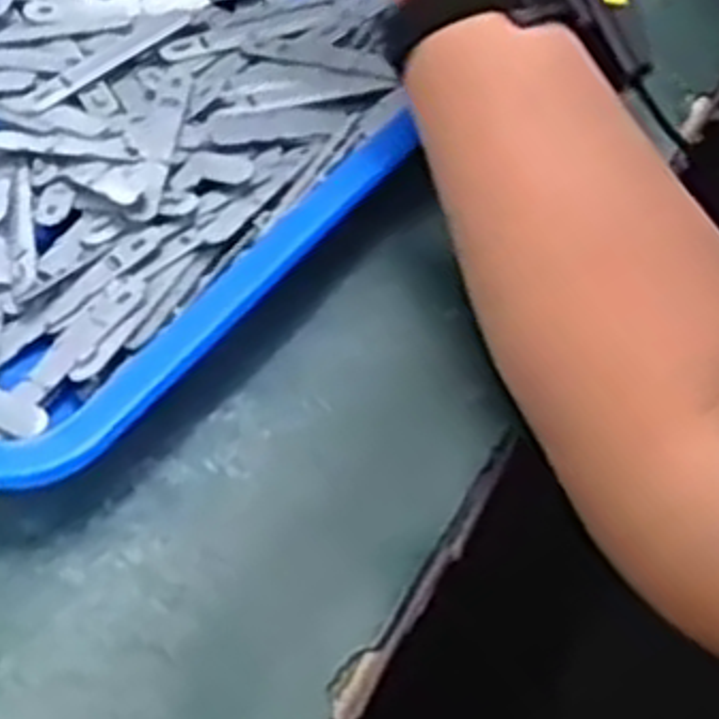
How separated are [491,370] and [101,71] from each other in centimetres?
25.3

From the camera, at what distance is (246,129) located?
2.031ft

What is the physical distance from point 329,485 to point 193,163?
16.6 centimetres

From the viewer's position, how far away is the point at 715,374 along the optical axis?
1.651 feet

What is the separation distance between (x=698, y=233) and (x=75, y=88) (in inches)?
11.61

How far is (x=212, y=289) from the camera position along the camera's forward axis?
555 millimetres

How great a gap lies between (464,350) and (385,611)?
0.370 feet

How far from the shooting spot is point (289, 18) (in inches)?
26.92

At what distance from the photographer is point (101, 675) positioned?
1.537 feet

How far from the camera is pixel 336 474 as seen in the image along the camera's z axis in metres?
0.527

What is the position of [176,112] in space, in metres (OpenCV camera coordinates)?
(-0.083, -0.113, 0.615)

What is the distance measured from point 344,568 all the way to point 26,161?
0.812ft

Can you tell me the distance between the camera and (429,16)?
0.549 metres

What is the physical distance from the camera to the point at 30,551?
50.1 centimetres

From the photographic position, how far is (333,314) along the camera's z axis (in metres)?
0.576

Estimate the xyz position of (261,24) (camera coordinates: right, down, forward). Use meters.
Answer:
(-0.049, -0.169, 0.679)

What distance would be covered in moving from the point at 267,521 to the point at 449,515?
2.60 inches

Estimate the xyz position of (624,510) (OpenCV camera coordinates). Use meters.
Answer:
(0.092, 0.053, 0.512)
